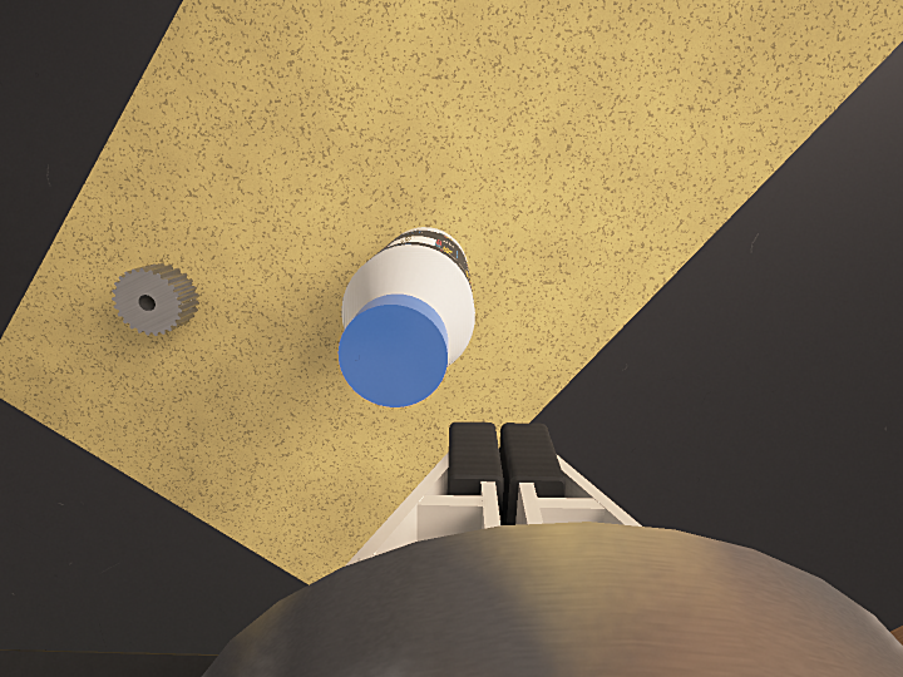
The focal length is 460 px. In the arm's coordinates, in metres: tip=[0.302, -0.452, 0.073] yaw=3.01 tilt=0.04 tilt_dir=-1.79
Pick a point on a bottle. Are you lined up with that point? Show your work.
Bottle: pixel (405, 327)
Spot straight below the gripper: (471, 294)
Gap right in the picture ~ -0.022 m
Gap up in the picture ~ 0.022 m (as if seen from straight overhead; perspective puts the point's pixel below the landing spot)
Picture right, in the arm's axes = (cos(yaw), sin(yaw)) = (cos(3.01), sin(3.01)) = (-0.991, 0.131)
Picture up, in the arm's axes = (-sin(yaw), cos(yaw)) = (-0.131, -0.991)
Move = gap right * picture right + gap up * picture up = -0.022 * (-0.991, 0.131) + 0.022 * (-0.131, -0.991) = (0.019, -0.025) m
Goal = tip + move = (0.302, -0.452) + (0.019, -0.025) = (0.321, -0.477) m
Distance to move = sqrt(0.019**2 + (-0.025)**2) = 0.031 m
Lined up (within 0.02 m)? 0.031 >= 0.02, so no
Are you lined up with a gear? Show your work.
Gear: pixel (166, 293)
Spot straight below the gripper: (471, 294)
Gap right in the picture ~ -0.164 m
Gap up in the picture ~ 0.003 m
Picture right, in the arm's axes = (cos(yaw), sin(yaw)) = (cos(3.01), sin(3.01)) = (-0.991, 0.131)
Picture up, in the arm's axes = (-sin(yaw), cos(yaw)) = (-0.131, -0.991)
Move = gap right * picture right + gap up * picture up = -0.164 * (-0.991, 0.131) + 0.003 * (-0.131, -0.991) = (0.162, -0.024) m
Goal = tip + move = (0.302, -0.452) + (0.162, -0.024) = (0.464, -0.476) m
Distance to move = sqrt(0.162**2 + (-0.024)**2) = 0.164 m
Lined up (within 0.02 m)? 0.164 >= 0.02, so no
